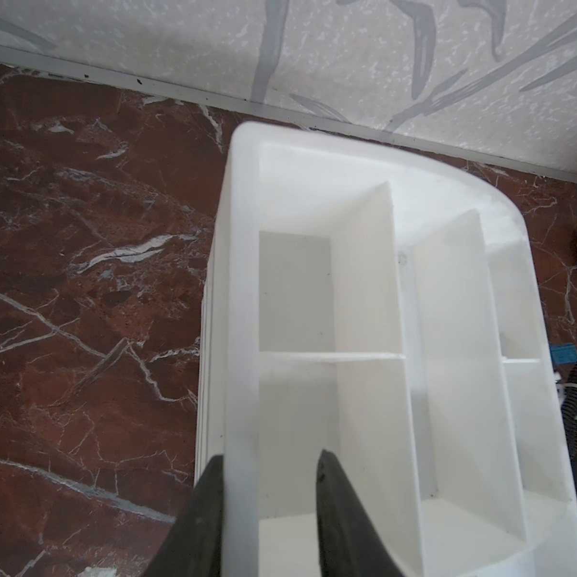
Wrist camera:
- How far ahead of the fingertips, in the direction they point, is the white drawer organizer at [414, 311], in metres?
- Around 0.095 metres to go.
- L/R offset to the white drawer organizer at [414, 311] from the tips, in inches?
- Roughly 3.2 inches to the right.
